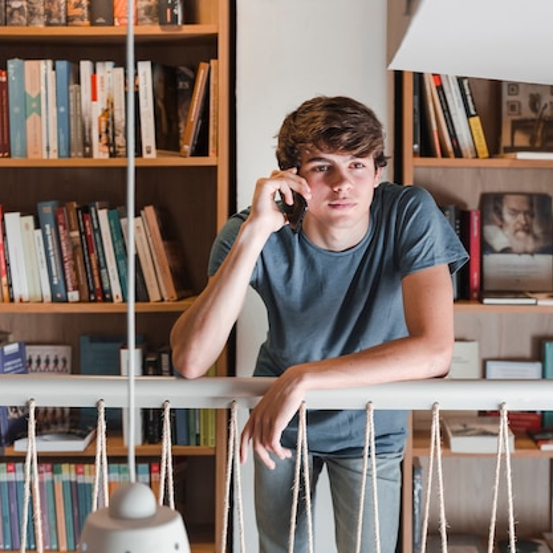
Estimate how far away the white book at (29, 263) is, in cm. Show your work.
Edges: (26, 215), (35, 301)
Actual size ≈ 24.0 cm
Size in the image = √((35 − 26)² + (301 − 215)²) = 86 px
Focal length ≈ 950 px
Depth = focal length × actual size ÷ size in the image = 950 × 24.0 ÷ 86 = 265.1 cm
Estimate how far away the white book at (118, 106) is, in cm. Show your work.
Edges: (118, 67), (120, 157)
Actual size ≈ 24.3 cm
Size in the image = √((120 − 118)² + (157 − 67)²) = 90 px
Depth = focal length × actual size ÷ size in the image = 950 × 24.3 ÷ 90 = 256.5 cm
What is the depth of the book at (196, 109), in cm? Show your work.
Edges: (207, 62), (186, 157)
Actual size ≈ 26.0 cm
Size in the image = √((207 − 186)² + (157 − 62)²) = 97 px
Depth = focal length × actual size ÷ size in the image = 950 × 26.0 ÷ 97 = 254.6 cm
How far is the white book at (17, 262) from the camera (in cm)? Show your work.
Edges: (11, 212), (21, 301)
Actual size ≈ 24.8 cm
Size in the image = √((21 − 11)² + (301 − 212)²) = 90 px
Depth = focal length × actual size ÷ size in the image = 950 × 24.8 ÷ 90 = 261.8 cm
